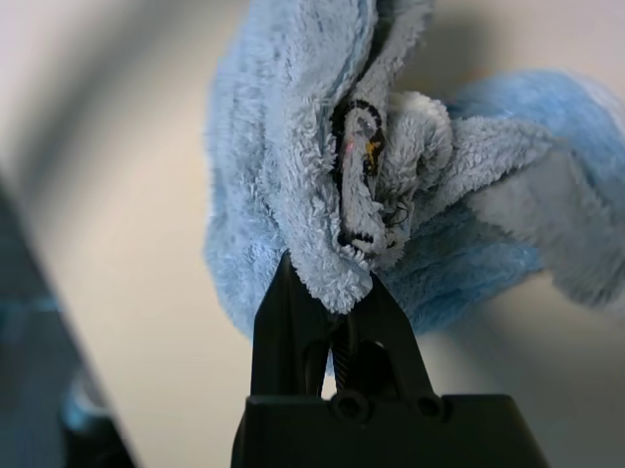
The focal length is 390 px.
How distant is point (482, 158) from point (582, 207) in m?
0.038

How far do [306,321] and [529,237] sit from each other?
3.62 inches

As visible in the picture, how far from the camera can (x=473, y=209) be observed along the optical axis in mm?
137

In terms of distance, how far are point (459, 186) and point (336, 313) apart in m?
0.062

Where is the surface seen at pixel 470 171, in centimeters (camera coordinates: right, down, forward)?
(5.0, -2.0, 12.5)

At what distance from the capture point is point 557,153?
12.9cm

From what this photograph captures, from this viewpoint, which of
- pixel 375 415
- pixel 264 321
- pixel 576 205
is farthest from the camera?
pixel 576 205

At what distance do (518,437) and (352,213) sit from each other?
0.055m

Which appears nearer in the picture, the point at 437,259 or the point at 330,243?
the point at 330,243

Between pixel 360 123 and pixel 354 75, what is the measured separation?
1.2 cm

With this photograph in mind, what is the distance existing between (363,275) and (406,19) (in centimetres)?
6.7

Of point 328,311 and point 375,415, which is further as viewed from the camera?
point 328,311

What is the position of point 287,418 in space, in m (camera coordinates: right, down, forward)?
(-0.004, 0.029, 0.062)

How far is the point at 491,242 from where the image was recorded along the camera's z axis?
0.473 feet

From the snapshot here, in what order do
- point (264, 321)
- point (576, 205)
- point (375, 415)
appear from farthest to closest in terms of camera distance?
point (576, 205), point (264, 321), point (375, 415)

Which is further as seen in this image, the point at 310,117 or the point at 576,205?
the point at 576,205

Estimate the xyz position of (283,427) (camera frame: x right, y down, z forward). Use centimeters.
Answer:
(-0.4, 3.0, 6.1)

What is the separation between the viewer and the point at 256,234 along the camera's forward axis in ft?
0.390

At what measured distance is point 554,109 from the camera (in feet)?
0.438

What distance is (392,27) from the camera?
0.332 feet

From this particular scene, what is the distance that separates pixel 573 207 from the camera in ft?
0.422

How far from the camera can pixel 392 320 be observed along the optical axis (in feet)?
0.307

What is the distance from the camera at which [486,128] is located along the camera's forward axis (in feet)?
0.412
